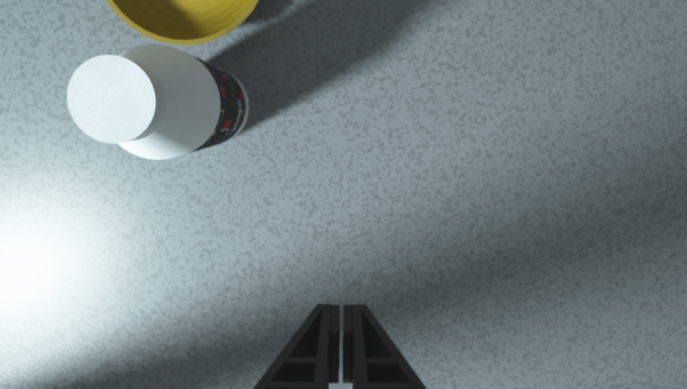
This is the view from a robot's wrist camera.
**Check: the bottle near x=157, y=101 nearer than 8.4 centimetres to camera? (Y/N)**
N

**is the point at x=242, y=215 more distant from the lens than the point at x=118, y=77
(Y/N)**
Y

**Is the gap between the camera and the point at x=347, y=267 smaller than 30 centimetres? (Y/N)**
N

**distance camera the point at x=454, y=156**
34.7 centimetres

**How far is the bottle near x=157, y=101 away from the point at x=666, y=315?**
36.9 centimetres

